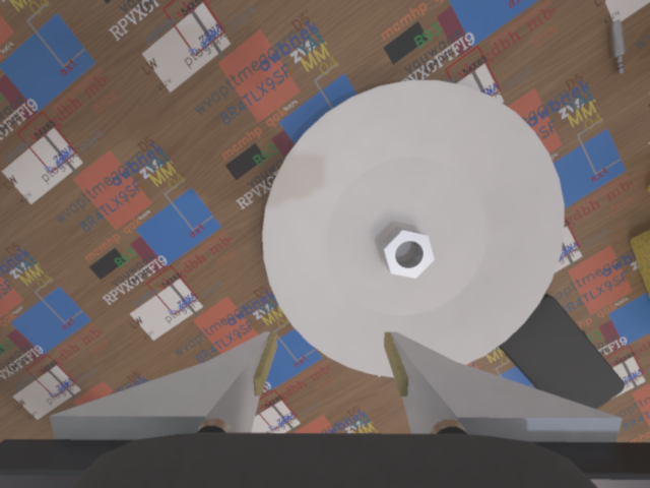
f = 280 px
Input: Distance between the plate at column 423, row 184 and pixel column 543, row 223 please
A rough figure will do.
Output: 11 cm
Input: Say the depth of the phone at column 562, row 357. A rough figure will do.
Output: 28 cm
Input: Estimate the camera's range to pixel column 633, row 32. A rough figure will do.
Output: 22 cm
